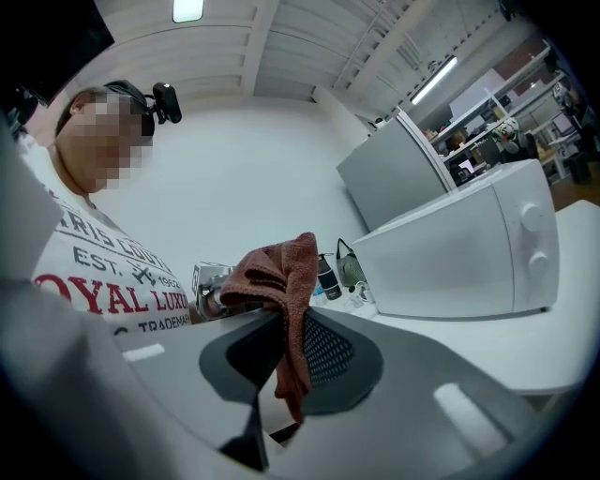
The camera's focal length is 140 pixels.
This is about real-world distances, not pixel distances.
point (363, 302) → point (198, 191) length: 99.1 centimeters.
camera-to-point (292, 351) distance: 8.5 centimeters.
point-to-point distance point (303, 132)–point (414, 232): 134.7 centimeters.
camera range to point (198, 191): 70.3 centimeters.
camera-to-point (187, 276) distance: 57.5 centimeters.
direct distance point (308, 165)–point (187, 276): 108.5 centimeters.
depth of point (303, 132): 115.7 centimeters.
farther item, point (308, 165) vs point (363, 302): Point (308, 165).
